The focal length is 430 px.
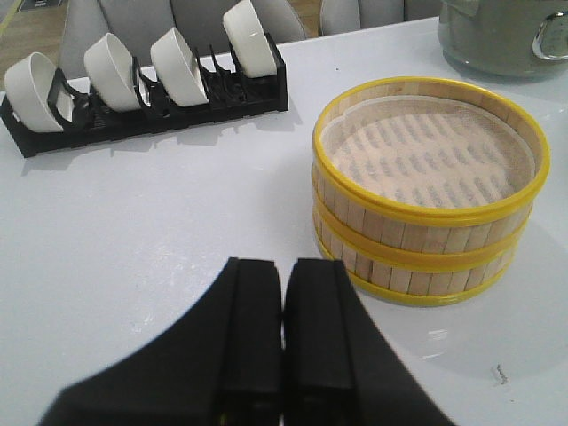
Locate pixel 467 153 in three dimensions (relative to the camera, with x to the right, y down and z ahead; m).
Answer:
(0.185, -0.041, 0.442)

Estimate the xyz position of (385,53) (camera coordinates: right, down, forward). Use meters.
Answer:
(0.186, -0.257, 0.803)

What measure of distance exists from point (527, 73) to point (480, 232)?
456 mm

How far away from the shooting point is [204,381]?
0.069 meters

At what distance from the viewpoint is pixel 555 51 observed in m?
0.656

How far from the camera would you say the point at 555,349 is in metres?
0.388

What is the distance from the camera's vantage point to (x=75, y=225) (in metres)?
0.533

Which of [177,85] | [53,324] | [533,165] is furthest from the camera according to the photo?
[177,85]

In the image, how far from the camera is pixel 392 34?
857 millimetres

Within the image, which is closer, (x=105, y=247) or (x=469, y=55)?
(x=105, y=247)

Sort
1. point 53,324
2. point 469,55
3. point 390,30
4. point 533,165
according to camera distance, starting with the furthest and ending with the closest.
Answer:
point 390,30 > point 469,55 > point 53,324 > point 533,165

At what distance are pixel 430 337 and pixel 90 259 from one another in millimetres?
369

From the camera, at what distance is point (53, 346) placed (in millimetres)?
418

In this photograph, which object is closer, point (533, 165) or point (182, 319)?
point (182, 319)

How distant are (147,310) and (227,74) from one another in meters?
0.427

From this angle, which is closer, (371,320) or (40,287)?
(371,320)

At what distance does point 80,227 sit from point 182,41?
30.6 centimetres

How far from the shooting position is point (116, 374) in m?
0.068

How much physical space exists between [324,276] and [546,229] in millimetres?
472

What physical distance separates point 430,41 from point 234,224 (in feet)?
1.830

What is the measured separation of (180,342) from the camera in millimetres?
78

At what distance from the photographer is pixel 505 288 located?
1.426ft

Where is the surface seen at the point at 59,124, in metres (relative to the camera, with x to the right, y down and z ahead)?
(-0.317, -0.097, 0.619)
